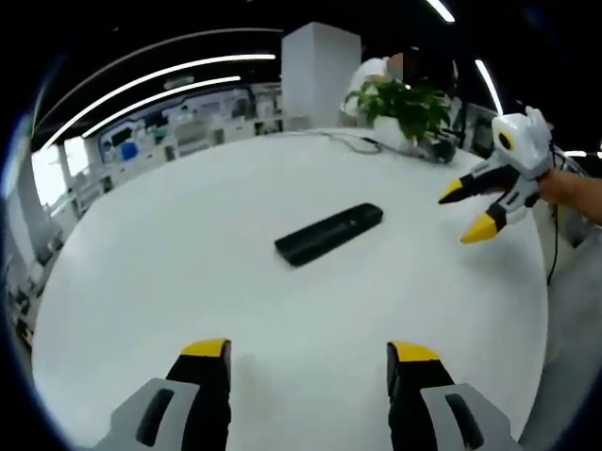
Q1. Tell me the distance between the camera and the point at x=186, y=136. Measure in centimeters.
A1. 201.6 cm.

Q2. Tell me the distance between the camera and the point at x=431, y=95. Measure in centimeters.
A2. 46.9 cm.

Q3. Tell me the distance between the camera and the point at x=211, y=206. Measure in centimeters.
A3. 32.1 cm.

